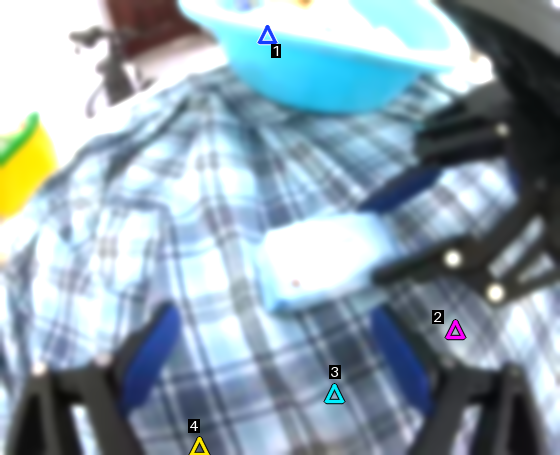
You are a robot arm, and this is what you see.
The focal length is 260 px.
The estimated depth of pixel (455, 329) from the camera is 12.8 centimetres.
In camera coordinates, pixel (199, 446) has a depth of 9.7 centimetres.
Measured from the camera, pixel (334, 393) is 11.7 centimetres away.
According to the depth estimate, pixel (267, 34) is 13.1 centimetres from the camera.
